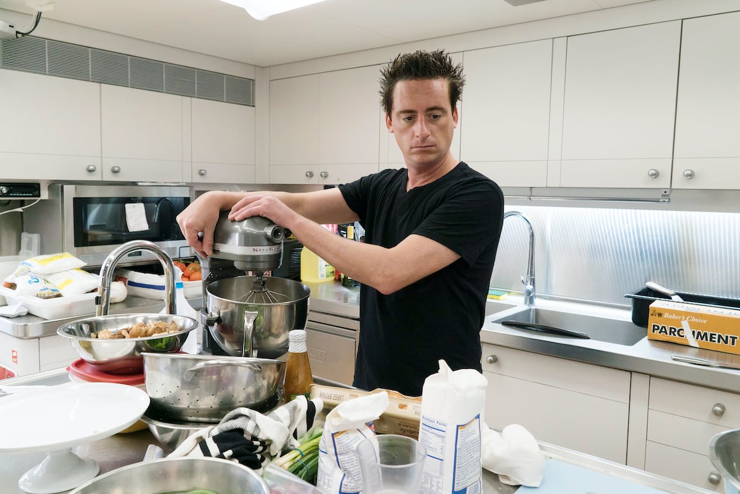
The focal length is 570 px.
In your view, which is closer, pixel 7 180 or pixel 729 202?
pixel 729 202

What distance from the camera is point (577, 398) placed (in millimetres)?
2096

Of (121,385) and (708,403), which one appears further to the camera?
(708,403)

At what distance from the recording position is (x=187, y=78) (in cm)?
326

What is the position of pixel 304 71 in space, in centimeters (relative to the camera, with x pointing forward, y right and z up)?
(342, -40, 106)

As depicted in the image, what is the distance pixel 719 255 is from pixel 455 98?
65.2 inches

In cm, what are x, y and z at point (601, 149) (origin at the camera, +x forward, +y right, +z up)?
(237, 97, 41)

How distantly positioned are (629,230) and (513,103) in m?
0.82

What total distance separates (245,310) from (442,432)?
534 mm

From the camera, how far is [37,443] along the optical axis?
800 millimetres

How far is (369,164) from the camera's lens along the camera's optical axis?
3145 millimetres

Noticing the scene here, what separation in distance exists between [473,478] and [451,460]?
6 centimetres

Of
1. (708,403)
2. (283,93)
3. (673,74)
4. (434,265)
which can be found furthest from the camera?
(283,93)

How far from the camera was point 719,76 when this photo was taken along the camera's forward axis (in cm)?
209

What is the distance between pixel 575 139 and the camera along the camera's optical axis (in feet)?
7.97

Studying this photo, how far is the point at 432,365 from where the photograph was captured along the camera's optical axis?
4.69ft

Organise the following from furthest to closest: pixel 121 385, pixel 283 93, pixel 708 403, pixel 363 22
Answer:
1. pixel 283 93
2. pixel 363 22
3. pixel 708 403
4. pixel 121 385

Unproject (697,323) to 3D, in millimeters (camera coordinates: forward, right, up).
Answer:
(2033, 1175, -276)

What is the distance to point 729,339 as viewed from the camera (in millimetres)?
1957

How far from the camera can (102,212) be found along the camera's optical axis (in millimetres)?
2834

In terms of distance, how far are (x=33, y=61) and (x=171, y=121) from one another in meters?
0.73

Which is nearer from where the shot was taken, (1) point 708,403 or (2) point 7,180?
(1) point 708,403

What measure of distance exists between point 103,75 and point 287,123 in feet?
3.51
